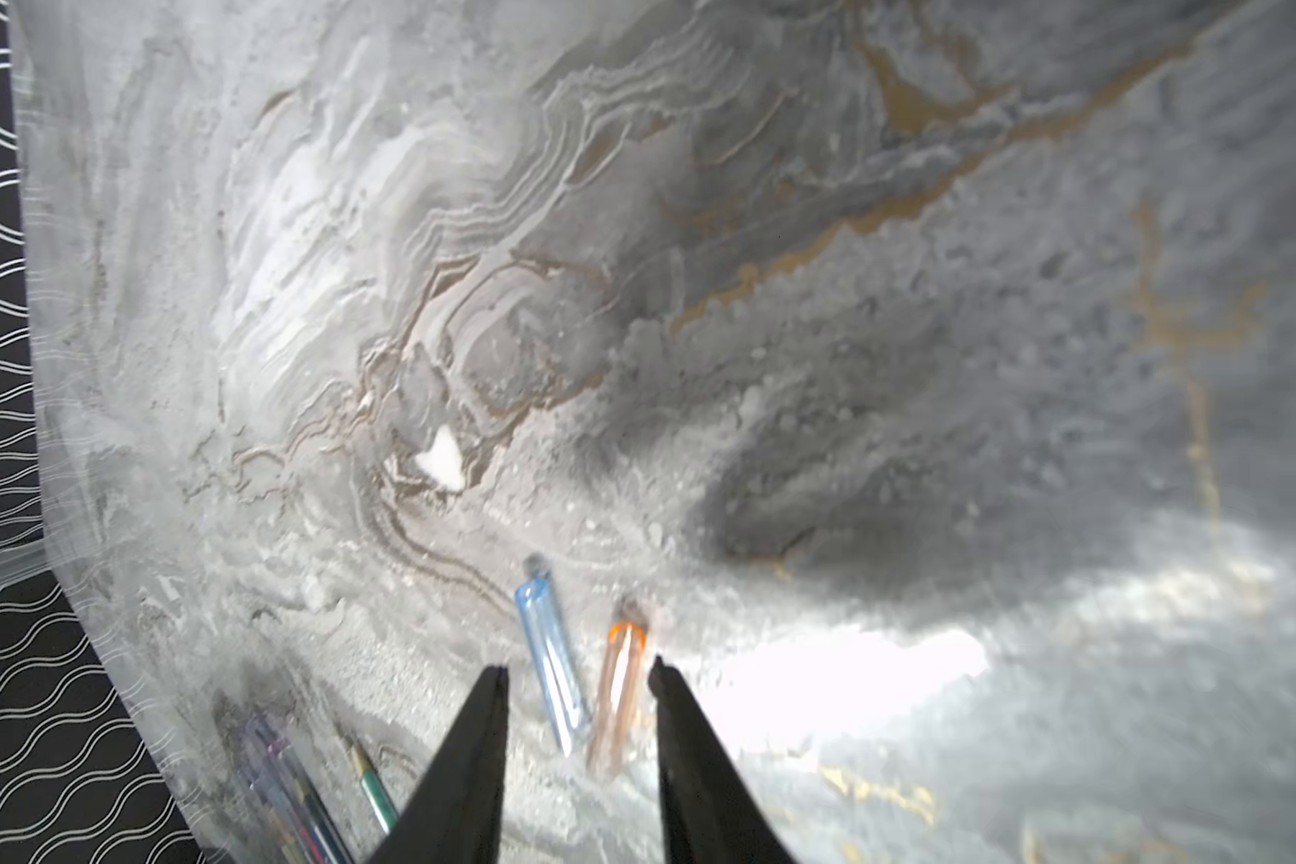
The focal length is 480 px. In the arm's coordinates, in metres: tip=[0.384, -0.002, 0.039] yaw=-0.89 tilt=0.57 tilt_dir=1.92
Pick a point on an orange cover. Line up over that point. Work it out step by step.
Orange cover: at (618, 687)
Spot straight below the gripper: (655, 609)
Offset right in the picture ≈ -0.010 m
Offset up in the picture ≈ -0.029 m
Picture right, in the arm's axes = (cos(yaw), sin(yaw)) = (cos(-0.89), sin(-0.89)) = (0.629, -0.777)
Picture up, in the arm's axes = (-sin(yaw), cos(yaw)) = (0.777, 0.629)
Move = offset right · picture right + offset up · picture up = -0.010 · (0.629, -0.777) + (-0.029) · (0.777, 0.629) = (-0.029, -0.010) m
Goal = tip + move = (0.384, -0.002) + (-0.029, -0.010) = (0.355, -0.012) m
Length of the move = √((-0.029)² + (-0.010)²) = 0.031 m
Already lined up (within 0.02 m)? 0.031 ≥ 0.02, so no
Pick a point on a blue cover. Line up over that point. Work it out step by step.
Blue cover: at (550, 658)
Spot straight below the gripper: (655, 609)
Offset right in the picture ≈ -0.031 m
Offset up in the picture ≈ -0.025 m
Picture right, in the arm's axes = (cos(yaw), sin(yaw)) = (cos(-0.89), sin(-0.89)) = (0.629, -0.777)
Picture up, in the arm's axes = (-sin(yaw), cos(yaw)) = (0.777, 0.629)
Move = offset right · picture right + offset up · picture up = -0.031 · (0.629, -0.777) + (-0.025) · (0.777, 0.629) = (-0.039, 0.008) m
Goal = tip + move = (0.384, -0.002) + (-0.039, 0.008) = (0.345, 0.006) m
Length of the move = √((-0.039)² + 0.008²) = 0.040 m
Already lined up (within 0.02 m)? 0.040 ≥ 0.02, so no
